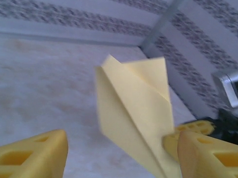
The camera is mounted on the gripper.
the paper plane at (134, 107) lateral side = Right.
the paper plane at (134, 107) camera distance = 0.245 meters.
